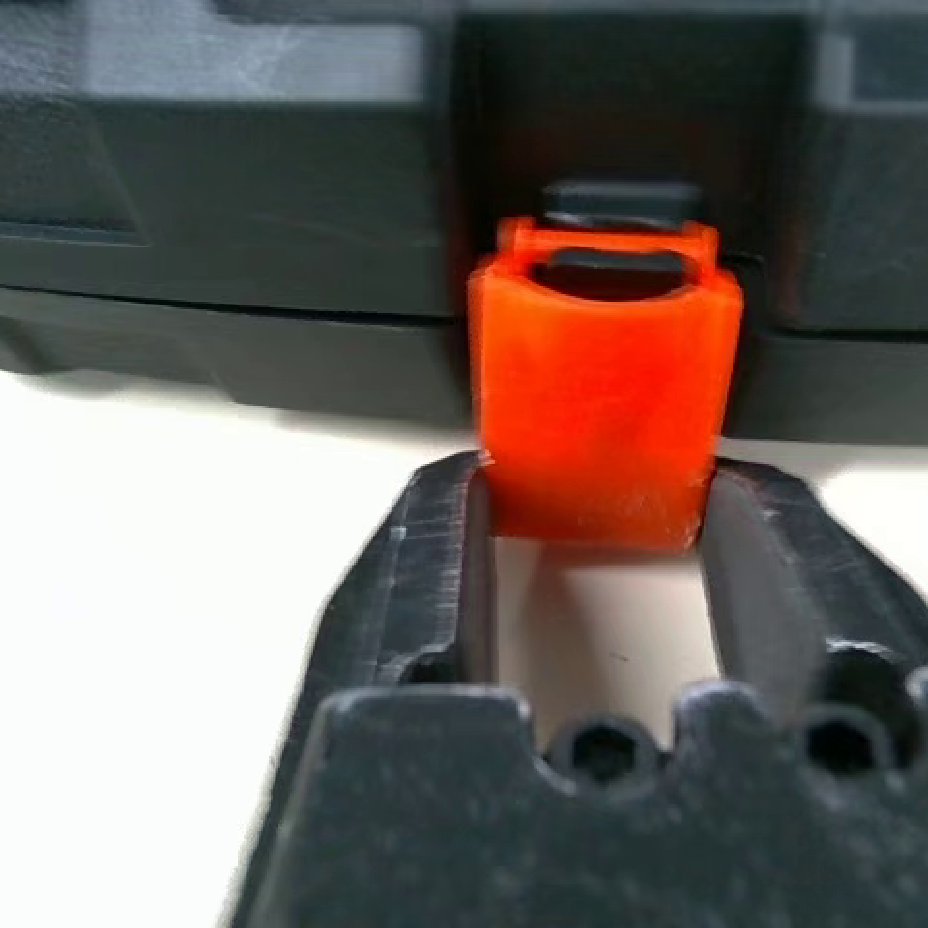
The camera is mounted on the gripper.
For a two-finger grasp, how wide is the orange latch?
About 1.1 inches.
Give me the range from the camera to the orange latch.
About 3.3 inches.
